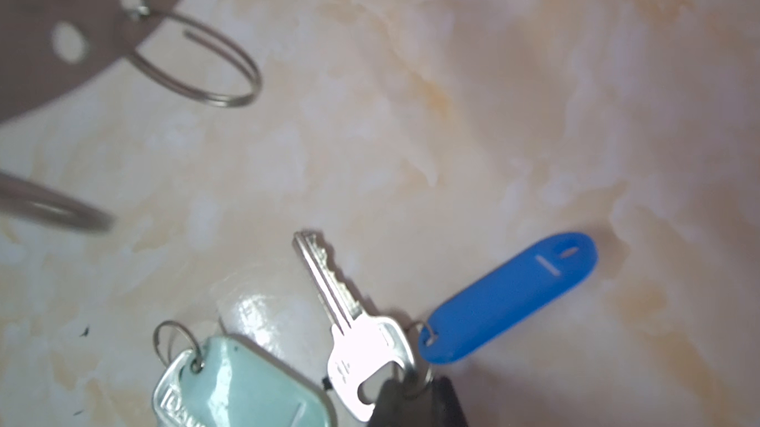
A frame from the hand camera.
**Question:** how far ahead along the gripper direction is the mint green tag at (256, 406)
Tell me briefly.
**Answer:** Something like 6 mm.

**Question:** Should the end effector go left or right so it's aligned with the mint green tag at (256, 406)? Tell me briefly.
**Answer:** Left, judging by the image.

**Question:** How far away from the fingertips is the blue tag at (552, 265)? Tell me briefly.
**Answer:** Something like 48 mm.

**Question:** How far is the mint green tag at (256, 406) from the tool's pointing line, up or down, in the wrist camera image? Answer in a sentence.
**Answer:** Moving 11 mm down aligns it.

